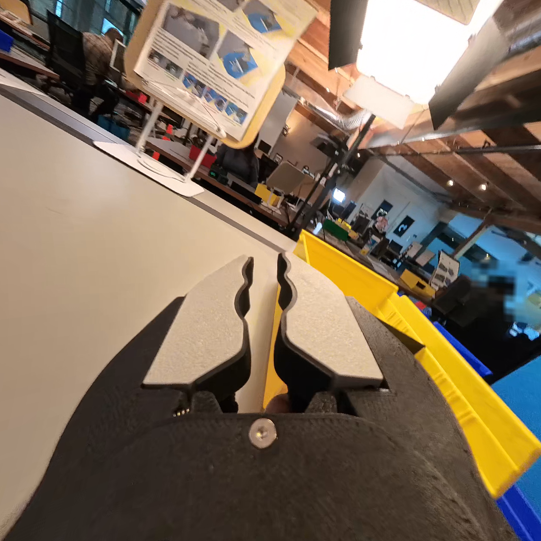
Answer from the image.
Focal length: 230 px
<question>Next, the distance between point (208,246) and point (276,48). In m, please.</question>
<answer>0.526 m</answer>
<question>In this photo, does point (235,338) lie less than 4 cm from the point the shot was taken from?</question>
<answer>Nope</answer>
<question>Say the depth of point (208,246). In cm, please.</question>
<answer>40.2 cm</answer>
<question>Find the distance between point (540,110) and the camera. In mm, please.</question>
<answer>2374 mm</answer>
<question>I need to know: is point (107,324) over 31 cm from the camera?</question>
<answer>Nope</answer>
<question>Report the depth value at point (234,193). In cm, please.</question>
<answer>172.0 cm</answer>
